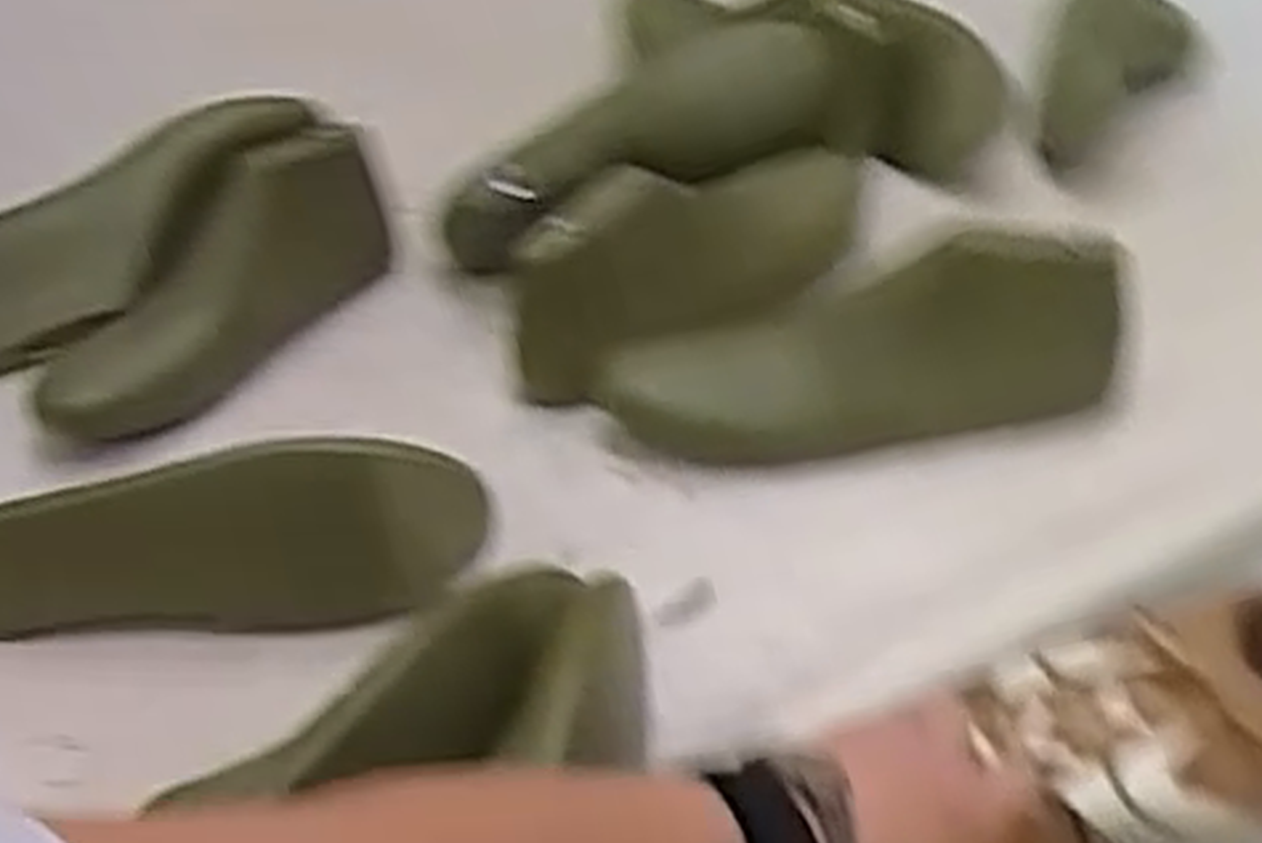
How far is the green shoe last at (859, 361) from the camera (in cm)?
85.2
